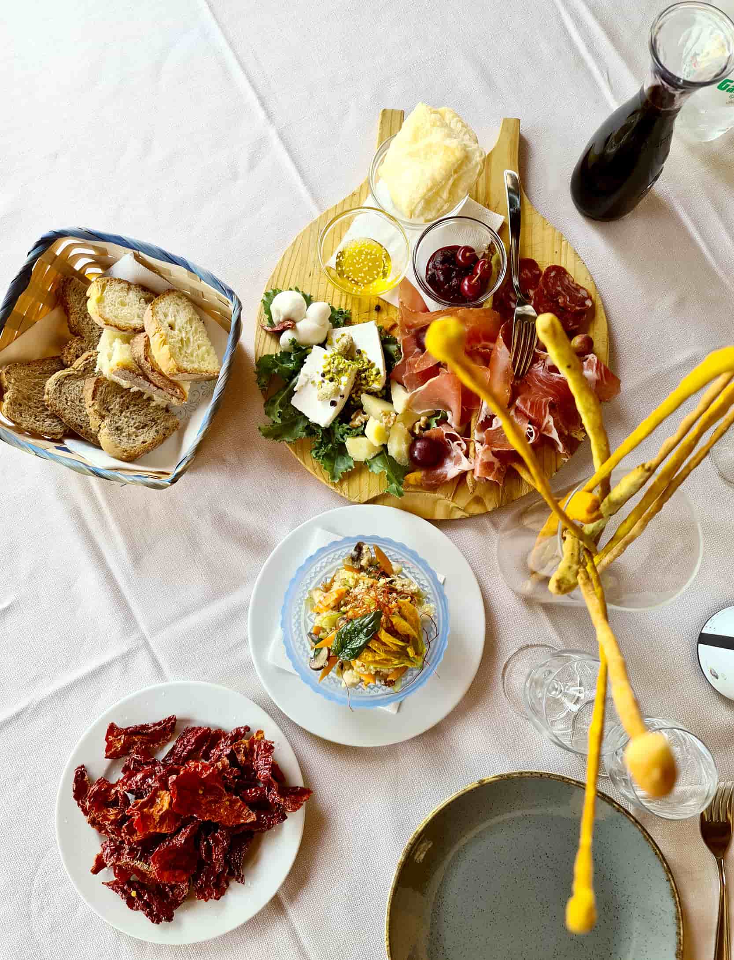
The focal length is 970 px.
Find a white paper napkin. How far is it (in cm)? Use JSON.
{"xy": [413, 234], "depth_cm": 86.1}
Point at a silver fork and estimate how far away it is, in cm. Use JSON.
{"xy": [522, 306], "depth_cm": 82.1}
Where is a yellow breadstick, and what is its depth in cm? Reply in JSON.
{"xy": [586, 830], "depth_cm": 48.3}
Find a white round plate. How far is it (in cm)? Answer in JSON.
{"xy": [90, 842], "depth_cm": 81.5}
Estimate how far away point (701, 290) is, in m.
0.883
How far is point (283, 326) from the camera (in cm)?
83.6
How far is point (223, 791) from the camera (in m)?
0.779
